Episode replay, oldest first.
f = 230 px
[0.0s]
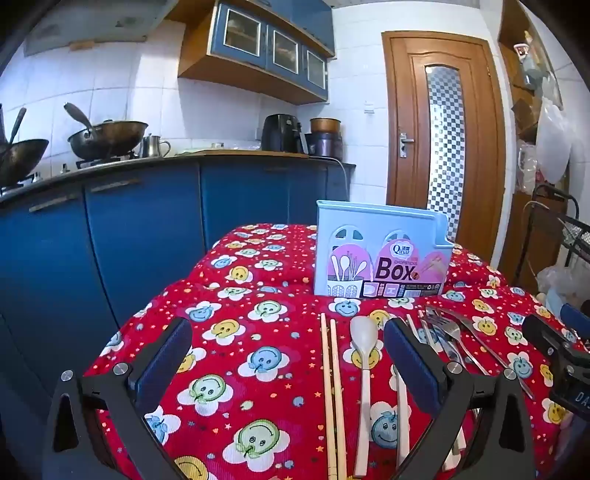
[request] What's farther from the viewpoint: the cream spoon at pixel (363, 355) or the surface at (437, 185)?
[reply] surface at (437, 185)
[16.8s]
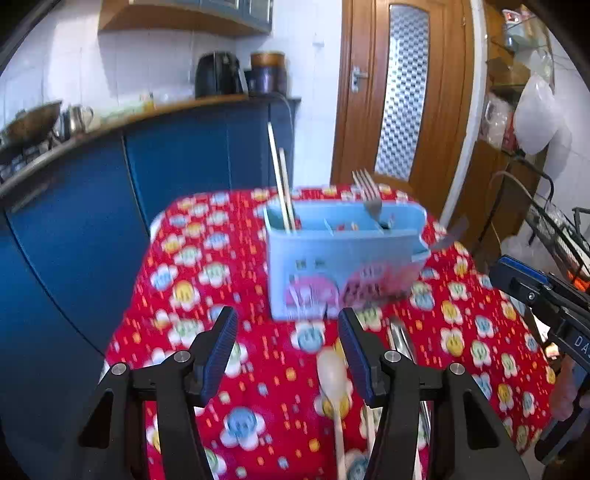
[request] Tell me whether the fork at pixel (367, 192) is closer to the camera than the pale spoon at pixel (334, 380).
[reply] no
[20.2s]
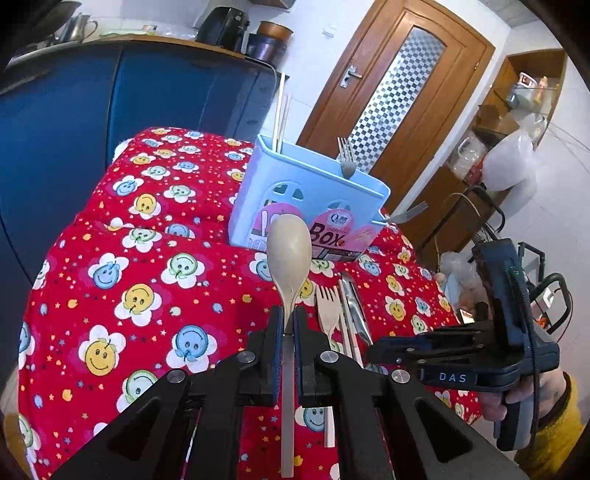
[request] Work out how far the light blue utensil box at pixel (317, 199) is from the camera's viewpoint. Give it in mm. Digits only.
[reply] 220
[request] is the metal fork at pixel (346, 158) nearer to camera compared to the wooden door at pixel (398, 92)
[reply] yes
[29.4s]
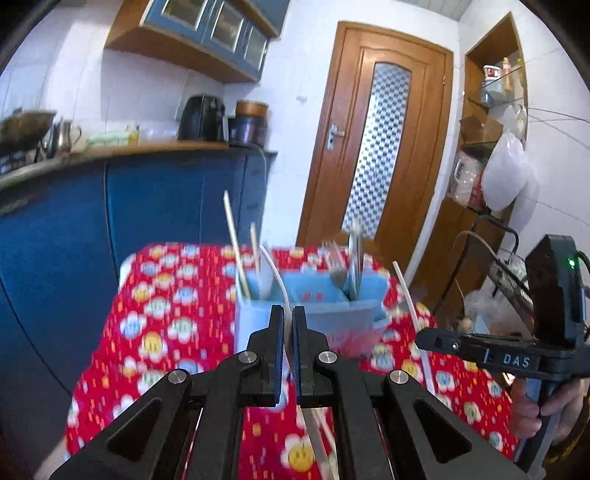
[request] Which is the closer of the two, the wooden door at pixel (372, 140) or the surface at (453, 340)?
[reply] surface at (453, 340)
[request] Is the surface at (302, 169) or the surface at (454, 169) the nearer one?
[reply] surface at (454, 169)
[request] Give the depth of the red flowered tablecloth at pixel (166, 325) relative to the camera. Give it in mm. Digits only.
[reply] 268
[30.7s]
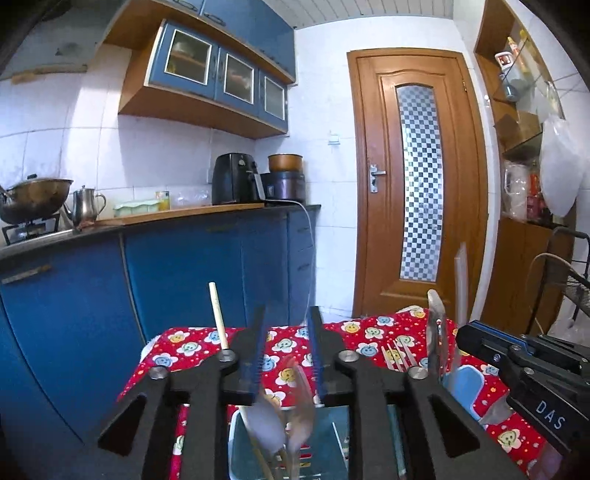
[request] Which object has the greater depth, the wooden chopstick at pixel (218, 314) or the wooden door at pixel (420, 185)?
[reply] wooden door
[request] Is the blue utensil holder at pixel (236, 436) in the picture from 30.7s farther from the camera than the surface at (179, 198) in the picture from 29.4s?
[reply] no
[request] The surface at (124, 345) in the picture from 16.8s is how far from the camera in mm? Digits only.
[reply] 192
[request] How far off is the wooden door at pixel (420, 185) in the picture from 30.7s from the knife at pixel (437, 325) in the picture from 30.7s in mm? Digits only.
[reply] 1339
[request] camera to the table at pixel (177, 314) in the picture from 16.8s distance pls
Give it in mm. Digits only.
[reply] 249
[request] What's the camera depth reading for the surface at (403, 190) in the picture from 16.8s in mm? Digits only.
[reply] 1420
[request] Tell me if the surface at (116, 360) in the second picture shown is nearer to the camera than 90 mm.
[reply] no
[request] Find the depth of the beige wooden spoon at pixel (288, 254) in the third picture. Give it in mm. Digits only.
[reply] 132
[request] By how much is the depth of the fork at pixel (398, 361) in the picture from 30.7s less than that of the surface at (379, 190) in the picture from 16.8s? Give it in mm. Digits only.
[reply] 245
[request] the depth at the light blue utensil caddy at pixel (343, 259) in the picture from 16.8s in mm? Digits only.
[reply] 202
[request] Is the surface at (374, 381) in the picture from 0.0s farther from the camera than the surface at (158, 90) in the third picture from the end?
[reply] no
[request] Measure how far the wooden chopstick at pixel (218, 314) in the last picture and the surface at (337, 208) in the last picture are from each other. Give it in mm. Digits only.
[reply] 1410
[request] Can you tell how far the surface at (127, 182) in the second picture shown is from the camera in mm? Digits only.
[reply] 499
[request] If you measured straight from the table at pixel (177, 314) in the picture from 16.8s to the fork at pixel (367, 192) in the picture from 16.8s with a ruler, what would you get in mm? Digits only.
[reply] 268
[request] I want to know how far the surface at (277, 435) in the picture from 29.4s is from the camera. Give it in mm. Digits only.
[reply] 171
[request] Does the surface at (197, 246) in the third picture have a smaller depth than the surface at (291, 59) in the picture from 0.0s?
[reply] yes
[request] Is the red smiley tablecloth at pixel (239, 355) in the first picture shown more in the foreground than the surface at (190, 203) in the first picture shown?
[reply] yes
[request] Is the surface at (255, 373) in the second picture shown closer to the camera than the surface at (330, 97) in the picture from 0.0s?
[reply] yes
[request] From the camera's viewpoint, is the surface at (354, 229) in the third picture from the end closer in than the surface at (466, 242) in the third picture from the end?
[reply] yes
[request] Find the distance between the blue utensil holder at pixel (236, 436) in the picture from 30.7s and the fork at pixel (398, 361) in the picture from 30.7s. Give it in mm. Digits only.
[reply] 275
